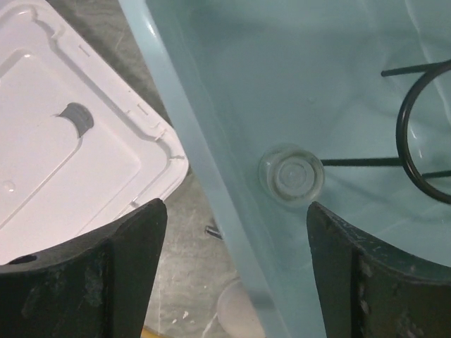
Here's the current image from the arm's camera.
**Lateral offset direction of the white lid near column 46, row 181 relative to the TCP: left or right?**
Left

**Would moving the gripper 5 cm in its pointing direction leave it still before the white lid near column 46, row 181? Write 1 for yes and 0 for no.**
1

